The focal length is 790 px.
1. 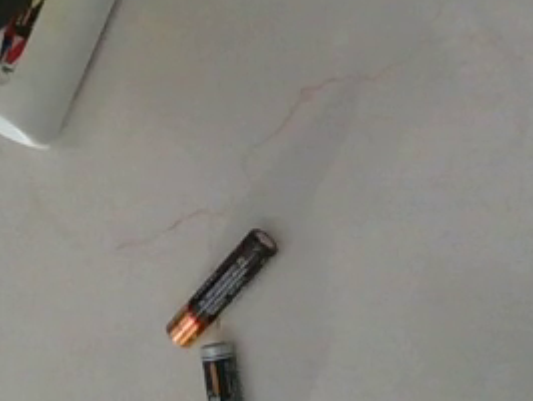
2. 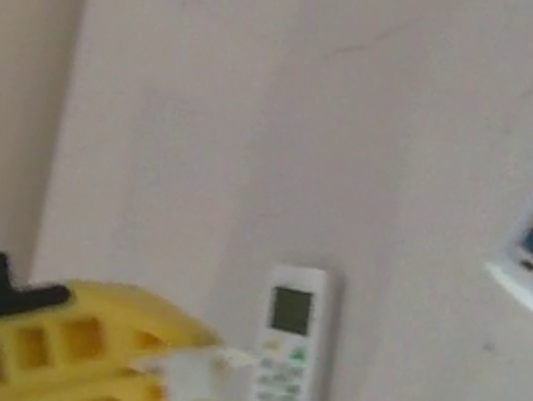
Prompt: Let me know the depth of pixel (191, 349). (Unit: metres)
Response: Approx. 0.185m

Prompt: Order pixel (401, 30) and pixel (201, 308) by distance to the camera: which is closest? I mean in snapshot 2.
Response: Pixel (401, 30)

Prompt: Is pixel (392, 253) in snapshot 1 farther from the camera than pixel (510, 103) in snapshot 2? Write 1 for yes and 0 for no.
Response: 0

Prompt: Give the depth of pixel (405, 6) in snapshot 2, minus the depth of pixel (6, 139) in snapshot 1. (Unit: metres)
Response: 0.210m

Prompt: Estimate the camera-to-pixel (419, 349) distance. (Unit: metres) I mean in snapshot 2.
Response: Approx. 0.436m

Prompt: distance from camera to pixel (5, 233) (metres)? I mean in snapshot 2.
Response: Approx. 0.860m

